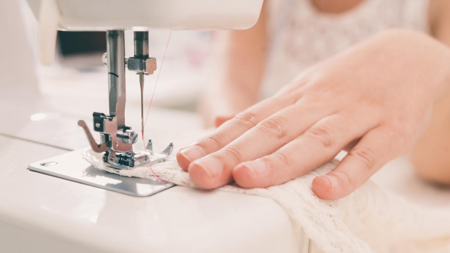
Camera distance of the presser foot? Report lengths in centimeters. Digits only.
25.5
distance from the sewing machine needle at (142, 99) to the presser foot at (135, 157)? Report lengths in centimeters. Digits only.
2.4
